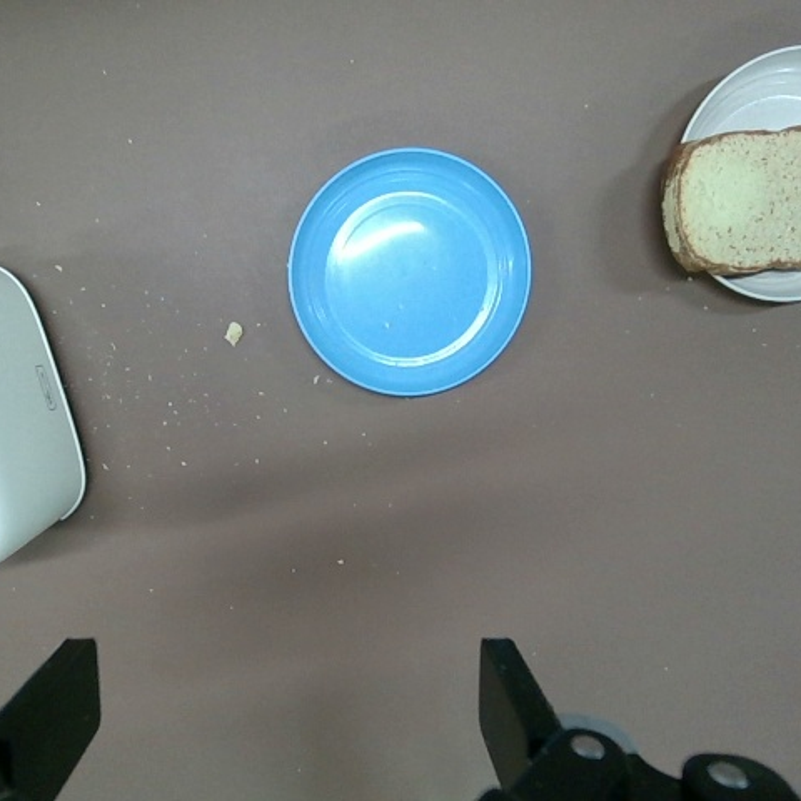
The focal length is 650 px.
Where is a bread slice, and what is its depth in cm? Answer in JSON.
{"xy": [745, 191], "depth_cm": 50.6}
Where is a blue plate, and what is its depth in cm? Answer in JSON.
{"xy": [411, 254], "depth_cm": 53.7}
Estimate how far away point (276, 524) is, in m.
0.582
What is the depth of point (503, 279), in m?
0.536
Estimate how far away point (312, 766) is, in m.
0.620
